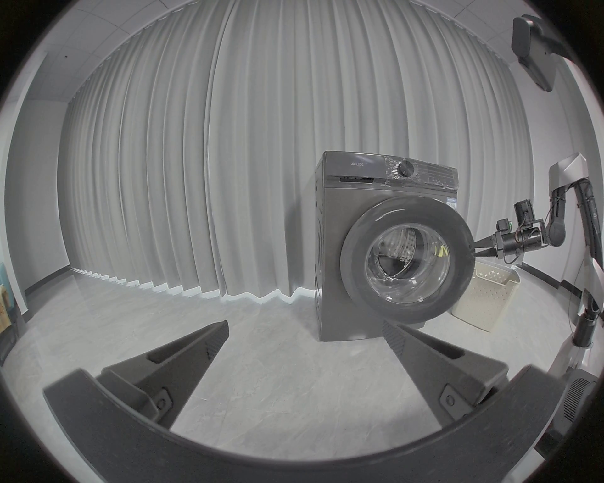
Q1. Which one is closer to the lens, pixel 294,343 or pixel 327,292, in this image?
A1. pixel 327,292

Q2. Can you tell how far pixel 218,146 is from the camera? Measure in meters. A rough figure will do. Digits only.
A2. 0.84

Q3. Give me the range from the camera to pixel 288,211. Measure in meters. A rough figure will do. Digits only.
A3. 0.95

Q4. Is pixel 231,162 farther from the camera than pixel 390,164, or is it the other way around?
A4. pixel 231,162

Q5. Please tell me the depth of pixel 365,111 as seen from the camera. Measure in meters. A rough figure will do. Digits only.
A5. 0.82

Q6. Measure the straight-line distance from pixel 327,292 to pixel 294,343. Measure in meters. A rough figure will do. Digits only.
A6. 0.35

